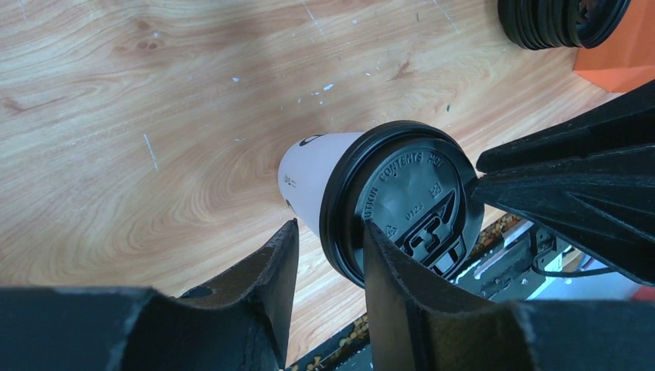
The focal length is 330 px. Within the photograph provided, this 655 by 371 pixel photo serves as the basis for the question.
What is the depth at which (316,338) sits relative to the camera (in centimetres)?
30.1

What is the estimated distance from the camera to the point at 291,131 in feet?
0.818

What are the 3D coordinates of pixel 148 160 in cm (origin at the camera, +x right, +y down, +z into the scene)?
(-11.5, -1.8, 20.7)

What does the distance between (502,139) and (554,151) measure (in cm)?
25.6

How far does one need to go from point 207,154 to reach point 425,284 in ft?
0.603

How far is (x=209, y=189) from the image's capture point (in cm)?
22.9

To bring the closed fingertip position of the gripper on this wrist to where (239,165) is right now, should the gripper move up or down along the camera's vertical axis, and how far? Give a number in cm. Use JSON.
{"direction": "up", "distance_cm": 3.4}

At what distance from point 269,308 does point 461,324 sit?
43mm

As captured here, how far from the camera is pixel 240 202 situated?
24.1 centimetres

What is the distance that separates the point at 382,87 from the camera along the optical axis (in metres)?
0.281

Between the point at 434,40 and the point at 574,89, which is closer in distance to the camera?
the point at 434,40

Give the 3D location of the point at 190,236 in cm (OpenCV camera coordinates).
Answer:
(-9.8, 3.3, 22.9)

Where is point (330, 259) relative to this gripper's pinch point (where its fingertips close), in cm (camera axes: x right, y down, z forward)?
(0.0, 1.5, 0.6)

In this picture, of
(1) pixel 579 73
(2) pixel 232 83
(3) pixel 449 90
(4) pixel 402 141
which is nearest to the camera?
(4) pixel 402 141

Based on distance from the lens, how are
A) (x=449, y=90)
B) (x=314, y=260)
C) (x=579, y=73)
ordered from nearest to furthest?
(x=314, y=260)
(x=449, y=90)
(x=579, y=73)

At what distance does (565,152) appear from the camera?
13.9 cm

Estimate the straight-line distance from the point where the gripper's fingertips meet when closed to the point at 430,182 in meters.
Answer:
0.055

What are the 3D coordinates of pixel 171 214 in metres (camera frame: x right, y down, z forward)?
(-0.107, 0.017, 0.220)

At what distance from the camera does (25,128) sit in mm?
175

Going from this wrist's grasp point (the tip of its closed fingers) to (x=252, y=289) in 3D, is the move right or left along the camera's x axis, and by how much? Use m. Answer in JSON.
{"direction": "left", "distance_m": 0.017}

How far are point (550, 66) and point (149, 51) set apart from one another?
16.53 inches

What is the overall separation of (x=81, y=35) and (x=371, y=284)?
0.200 meters

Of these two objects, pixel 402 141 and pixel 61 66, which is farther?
pixel 61 66

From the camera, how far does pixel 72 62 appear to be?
179mm

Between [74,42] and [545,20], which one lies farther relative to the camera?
[545,20]

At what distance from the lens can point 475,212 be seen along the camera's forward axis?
0.176m

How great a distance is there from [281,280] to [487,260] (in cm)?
38.5
